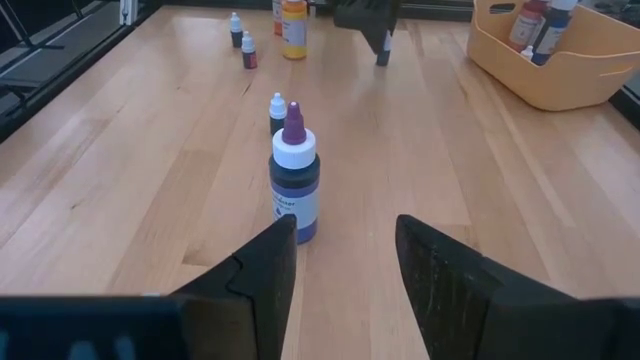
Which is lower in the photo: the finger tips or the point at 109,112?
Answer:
the finger tips
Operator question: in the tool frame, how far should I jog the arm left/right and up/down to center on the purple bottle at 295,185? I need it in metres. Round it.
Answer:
left 0.03 m, then down 0.02 m
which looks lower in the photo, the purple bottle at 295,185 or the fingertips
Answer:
the fingertips
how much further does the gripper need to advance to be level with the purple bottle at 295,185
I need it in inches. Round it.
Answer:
4 in
